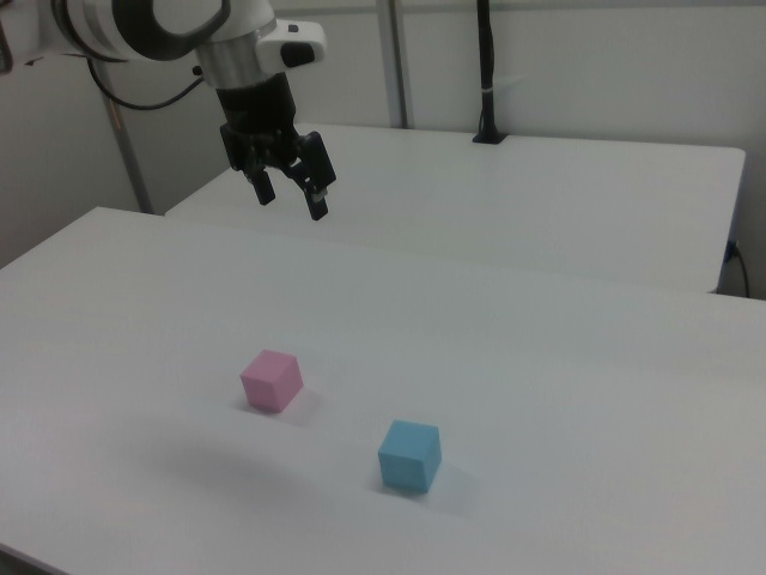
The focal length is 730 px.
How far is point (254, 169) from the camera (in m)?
0.845
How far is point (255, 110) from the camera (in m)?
0.748
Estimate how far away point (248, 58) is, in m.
0.711
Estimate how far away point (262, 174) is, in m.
0.869
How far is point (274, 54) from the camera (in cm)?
71.8
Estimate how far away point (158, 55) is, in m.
0.638
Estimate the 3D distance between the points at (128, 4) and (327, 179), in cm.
26.5
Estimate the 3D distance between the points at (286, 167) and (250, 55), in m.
0.126
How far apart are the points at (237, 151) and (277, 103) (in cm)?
11.8
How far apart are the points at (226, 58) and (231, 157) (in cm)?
16.7
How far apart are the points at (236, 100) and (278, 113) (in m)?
0.045
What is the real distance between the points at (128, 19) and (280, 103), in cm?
18.6
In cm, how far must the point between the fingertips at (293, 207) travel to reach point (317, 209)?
5.5
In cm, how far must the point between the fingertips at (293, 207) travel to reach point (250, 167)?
6.9
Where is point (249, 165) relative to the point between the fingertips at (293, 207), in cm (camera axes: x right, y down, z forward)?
-4.8, -4.5, -2.6
